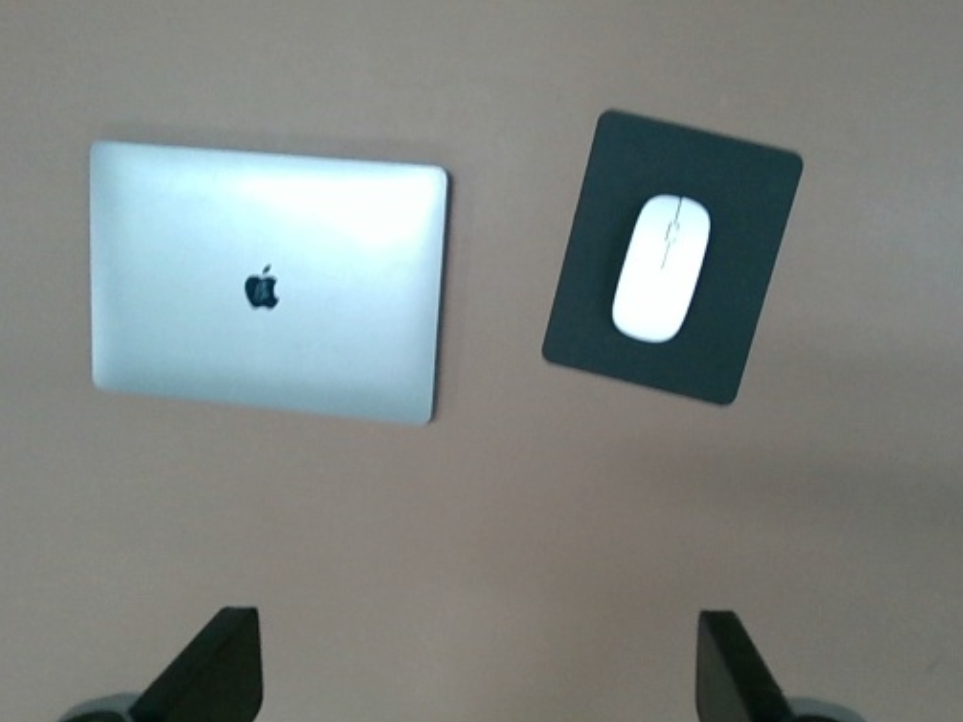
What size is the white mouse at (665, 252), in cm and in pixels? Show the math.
Physical size: about 11.4 cm
Edge pixels: (641, 339), (681, 197)
Size in the image = sqrt((681 - 641)^2 + (339 - 197)^2) = 148 px
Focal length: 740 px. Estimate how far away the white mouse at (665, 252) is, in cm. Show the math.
Distance from the camera = focal length * physical size / size in the image = 740 * 11.4 / 148 = 57.0 cm
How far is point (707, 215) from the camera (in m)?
0.59
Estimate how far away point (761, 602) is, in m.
0.64
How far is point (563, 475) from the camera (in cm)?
63.5
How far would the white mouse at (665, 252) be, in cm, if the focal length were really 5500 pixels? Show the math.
Distance from the camera = focal length * physical size / size in the image = 5500 * 11.4 / 148 = 423.6 cm
